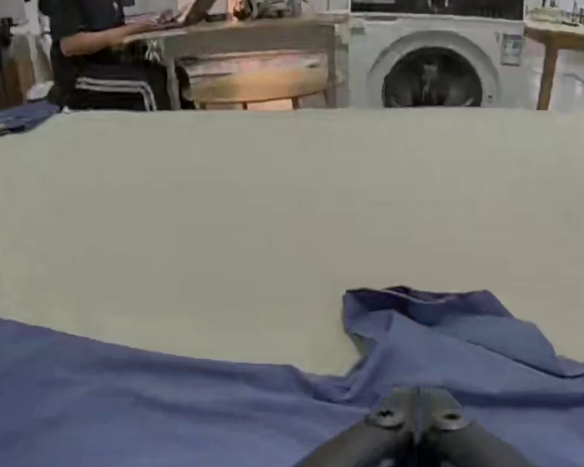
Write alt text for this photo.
Blue fabric lies on a pale surface in front of a gripper, with a front-loading machine and a seated person in the background.
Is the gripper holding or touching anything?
It's over the blue fabric, but contact isn't clear.
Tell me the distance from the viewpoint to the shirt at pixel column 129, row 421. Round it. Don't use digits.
Eleven inches
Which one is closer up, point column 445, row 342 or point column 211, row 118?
Point column 445, row 342
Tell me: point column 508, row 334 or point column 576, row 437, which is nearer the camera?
Point column 576, row 437
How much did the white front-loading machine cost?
The photo doesn't show what the machine cost, so I can't tell.
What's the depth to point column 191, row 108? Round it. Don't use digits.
Seventy inches
